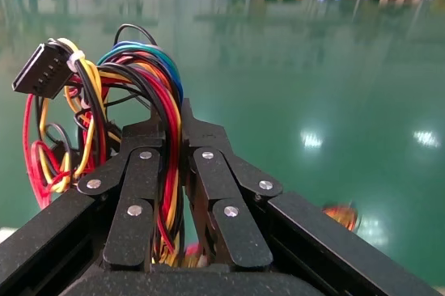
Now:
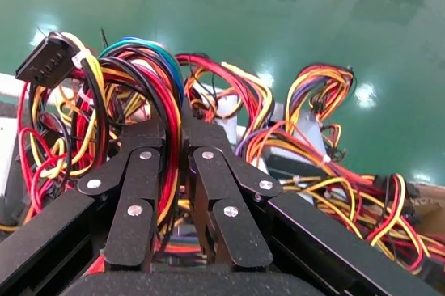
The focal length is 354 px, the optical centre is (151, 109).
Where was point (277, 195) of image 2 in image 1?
on the gripper
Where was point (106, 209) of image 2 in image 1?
on the gripper
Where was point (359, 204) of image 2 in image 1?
out of view
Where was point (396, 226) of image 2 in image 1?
out of view
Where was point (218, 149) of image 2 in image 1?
on the gripper
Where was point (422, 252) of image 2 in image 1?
out of view
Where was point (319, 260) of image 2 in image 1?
on the gripper
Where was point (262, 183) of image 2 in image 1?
on the gripper
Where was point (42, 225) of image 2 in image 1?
on the gripper
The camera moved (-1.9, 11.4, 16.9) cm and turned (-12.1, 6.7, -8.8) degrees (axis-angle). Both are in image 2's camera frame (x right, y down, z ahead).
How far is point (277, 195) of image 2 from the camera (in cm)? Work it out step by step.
Match in image 1: it moves with the camera, so can't triangulate
Depth: about 10.4 cm
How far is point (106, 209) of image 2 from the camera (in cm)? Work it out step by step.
Match in image 1: it moves with the camera, so can't triangulate
Depth: about 10.7 cm
